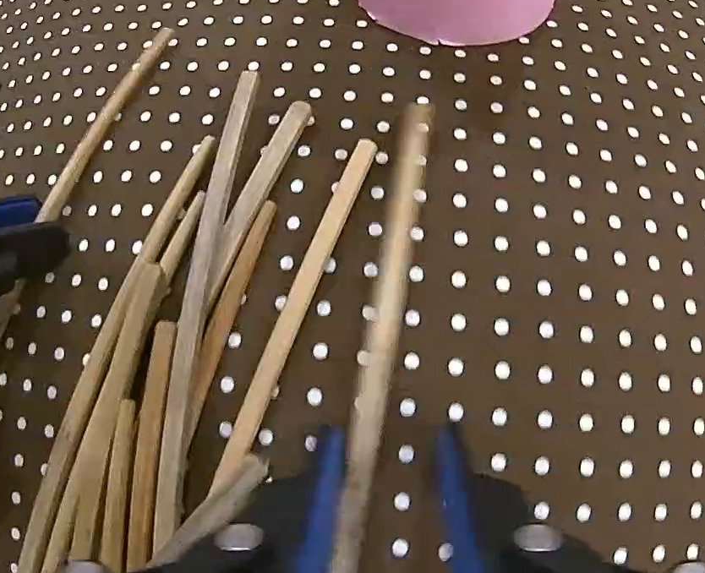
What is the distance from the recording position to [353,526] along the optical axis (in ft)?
0.41

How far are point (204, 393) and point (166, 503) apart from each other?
34 millimetres

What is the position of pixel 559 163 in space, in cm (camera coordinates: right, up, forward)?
(6.8, 4.2, 16.1)

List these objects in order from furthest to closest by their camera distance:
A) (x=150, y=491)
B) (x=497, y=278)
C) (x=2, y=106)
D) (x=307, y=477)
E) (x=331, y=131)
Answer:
(x=2, y=106)
(x=331, y=131)
(x=497, y=278)
(x=150, y=491)
(x=307, y=477)

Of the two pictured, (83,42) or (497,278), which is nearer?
(497,278)

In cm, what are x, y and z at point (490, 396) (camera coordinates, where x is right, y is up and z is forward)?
(3.9, -3.1, 14.0)

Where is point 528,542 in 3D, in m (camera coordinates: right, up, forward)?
(0.028, -0.042, 0.074)

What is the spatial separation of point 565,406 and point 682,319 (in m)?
0.05

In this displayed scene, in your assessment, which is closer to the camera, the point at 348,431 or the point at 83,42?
the point at 348,431

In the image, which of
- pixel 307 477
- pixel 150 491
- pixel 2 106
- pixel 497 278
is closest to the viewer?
pixel 307 477

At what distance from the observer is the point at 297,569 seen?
7.3cm

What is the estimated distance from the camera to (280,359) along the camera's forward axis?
5.71 inches

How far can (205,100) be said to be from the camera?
18.1 cm

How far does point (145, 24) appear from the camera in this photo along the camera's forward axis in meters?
0.20

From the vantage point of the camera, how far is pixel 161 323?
0.480 feet

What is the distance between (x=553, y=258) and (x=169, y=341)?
0.385ft

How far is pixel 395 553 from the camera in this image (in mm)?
129

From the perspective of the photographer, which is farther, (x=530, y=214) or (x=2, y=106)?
(x=2, y=106)

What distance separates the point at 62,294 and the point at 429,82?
5.85 inches

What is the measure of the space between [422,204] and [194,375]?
86 mm

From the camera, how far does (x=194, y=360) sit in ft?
0.47

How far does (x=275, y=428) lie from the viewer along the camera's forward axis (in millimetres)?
143

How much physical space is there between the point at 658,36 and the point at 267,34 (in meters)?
0.17
